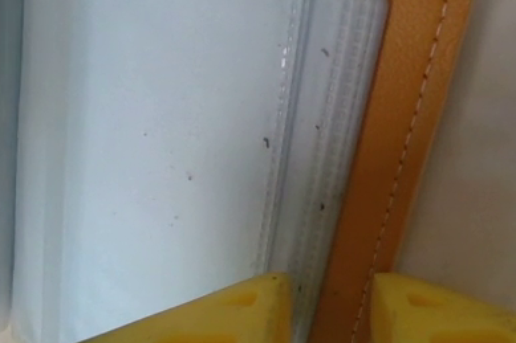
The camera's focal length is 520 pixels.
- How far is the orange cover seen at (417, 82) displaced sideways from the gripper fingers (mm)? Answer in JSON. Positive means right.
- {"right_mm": 12}
